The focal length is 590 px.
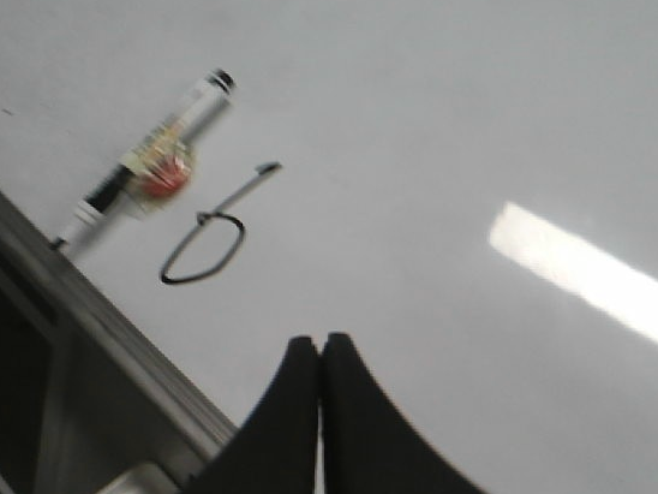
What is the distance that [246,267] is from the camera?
1.035 feet

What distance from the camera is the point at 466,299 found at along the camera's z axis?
0.289 m

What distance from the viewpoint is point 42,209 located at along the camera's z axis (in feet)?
1.147

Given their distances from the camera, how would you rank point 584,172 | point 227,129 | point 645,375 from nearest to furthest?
point 645,375 → point 584,172 → point 227,129

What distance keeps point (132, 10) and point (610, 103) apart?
31.4 centimetres

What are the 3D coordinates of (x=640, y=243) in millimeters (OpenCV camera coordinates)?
(151, -2, 289)

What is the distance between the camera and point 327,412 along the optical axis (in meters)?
0.088

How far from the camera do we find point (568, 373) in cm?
26.9

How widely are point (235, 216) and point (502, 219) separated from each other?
5.64 inches

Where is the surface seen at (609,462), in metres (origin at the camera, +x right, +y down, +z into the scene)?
(0.117, 0.090, 0.254)

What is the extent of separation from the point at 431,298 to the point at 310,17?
0.665ft

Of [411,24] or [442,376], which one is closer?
[442,376]

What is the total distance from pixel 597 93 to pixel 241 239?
21.0 cm

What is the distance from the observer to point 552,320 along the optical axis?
0.279 metres

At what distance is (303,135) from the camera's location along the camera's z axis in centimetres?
34.1

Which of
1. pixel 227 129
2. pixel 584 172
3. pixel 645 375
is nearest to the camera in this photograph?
pixel 645 375

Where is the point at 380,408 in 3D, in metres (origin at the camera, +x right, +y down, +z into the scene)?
(0.007, 0.023, 0.086)

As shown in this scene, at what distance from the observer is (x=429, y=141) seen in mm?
325

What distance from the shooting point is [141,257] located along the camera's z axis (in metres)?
0.328

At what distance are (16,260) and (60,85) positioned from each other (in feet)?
0.415

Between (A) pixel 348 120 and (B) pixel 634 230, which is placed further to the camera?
(A) pixel 348 120
